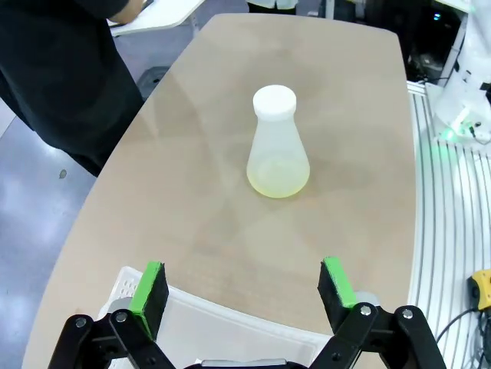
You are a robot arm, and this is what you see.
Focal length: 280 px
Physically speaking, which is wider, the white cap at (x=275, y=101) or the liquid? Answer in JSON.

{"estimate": "liquid"}

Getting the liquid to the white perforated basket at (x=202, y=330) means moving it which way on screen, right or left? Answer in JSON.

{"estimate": "left"}

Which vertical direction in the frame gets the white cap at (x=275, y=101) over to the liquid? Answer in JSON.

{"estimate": "down"}

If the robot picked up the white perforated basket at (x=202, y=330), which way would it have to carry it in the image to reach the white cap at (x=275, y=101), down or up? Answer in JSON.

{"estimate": "up"}

